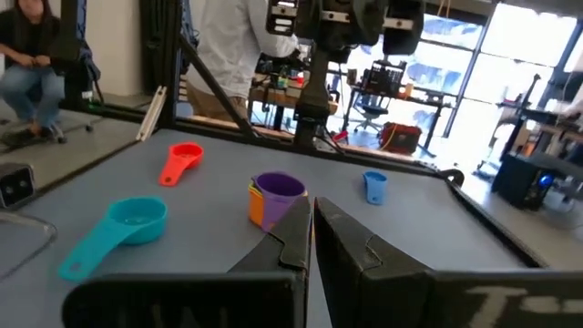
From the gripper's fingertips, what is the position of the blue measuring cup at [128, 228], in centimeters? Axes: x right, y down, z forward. -19.6, 5.4, 22.4
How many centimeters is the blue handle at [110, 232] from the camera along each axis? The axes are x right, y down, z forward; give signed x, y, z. -19.9, 7.5, 32.2
